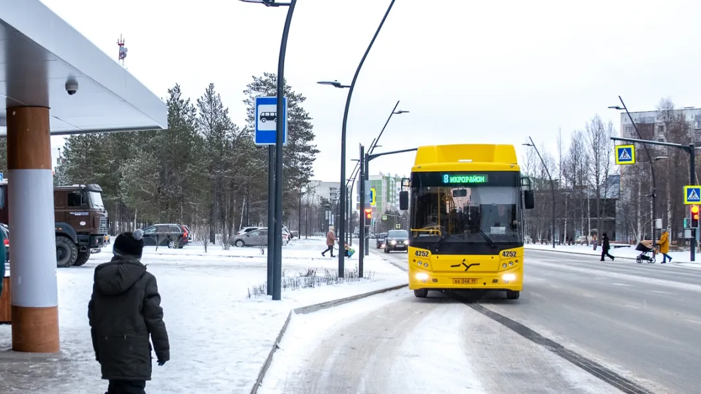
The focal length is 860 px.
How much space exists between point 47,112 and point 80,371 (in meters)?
3.37

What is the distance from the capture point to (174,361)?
964 cm

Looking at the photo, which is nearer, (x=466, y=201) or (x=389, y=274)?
(x=466, y=201)

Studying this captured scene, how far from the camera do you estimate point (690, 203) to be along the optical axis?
45732mm

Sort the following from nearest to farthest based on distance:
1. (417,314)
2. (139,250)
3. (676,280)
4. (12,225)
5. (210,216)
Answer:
(139,250) < (12,225) < (417,314) < (676,280) < (210,216)

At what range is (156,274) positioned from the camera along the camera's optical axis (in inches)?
1005

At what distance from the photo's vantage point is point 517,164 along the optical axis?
2070 centimetres

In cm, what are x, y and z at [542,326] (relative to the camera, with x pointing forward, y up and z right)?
(1554, -222, 327)

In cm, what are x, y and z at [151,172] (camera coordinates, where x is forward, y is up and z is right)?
(6214, 181, -1455)

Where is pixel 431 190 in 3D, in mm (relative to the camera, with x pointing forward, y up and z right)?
(20509, 152, 1840)

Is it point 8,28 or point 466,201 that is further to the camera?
point 466,201

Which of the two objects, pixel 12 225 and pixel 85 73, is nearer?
pixel 85 73

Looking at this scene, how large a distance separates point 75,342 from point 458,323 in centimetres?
743

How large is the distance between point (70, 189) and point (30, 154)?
20.6 meters

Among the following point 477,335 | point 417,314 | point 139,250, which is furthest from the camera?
point 417,314

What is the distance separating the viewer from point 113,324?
5487mm

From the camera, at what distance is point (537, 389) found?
30.9 feet

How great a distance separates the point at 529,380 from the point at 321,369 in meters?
2.37

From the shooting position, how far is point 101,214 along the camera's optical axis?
30228mm

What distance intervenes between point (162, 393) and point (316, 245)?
229ft

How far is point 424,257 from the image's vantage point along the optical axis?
20.3 metres

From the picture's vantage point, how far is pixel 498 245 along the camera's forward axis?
20.1m

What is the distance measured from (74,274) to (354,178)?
38.7 metres
